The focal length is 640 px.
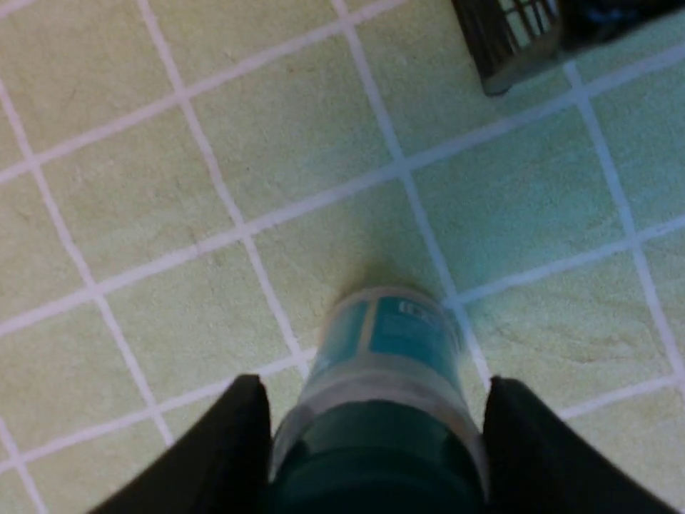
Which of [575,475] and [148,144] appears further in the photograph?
[148,144]

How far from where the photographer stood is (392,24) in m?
0.163

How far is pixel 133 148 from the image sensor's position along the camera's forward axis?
0.179 metres

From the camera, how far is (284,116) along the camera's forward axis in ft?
0.562

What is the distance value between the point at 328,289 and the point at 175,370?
0.171 feet

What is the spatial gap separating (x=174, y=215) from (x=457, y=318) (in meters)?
0.083

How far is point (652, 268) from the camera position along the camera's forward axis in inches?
6.42

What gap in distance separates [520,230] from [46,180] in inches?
5.17

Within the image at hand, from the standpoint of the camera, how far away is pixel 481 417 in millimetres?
176

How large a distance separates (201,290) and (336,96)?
6.6cm

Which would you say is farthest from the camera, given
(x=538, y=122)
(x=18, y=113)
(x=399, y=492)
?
(x=18, y=113)

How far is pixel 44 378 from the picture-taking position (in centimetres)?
19.6

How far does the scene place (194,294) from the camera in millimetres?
184

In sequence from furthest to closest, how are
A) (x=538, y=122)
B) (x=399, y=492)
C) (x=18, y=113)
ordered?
1. (x=18, y=113)
2. (x=538, y=122)
3. (x=399, y=492)

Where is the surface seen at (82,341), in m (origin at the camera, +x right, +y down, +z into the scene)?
(-0.076, 0.025, 0.192)

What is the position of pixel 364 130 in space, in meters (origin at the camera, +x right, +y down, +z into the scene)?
(0.006, -0.033, 0.169)

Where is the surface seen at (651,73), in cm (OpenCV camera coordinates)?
(7.5, -4.5, 15.6)

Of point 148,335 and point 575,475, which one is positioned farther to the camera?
point 148,335

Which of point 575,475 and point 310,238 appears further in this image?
point 310,238

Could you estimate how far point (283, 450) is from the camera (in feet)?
0.294

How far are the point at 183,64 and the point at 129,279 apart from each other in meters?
0.062

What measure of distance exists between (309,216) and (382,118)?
0.033 m

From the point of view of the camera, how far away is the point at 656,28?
0.154m
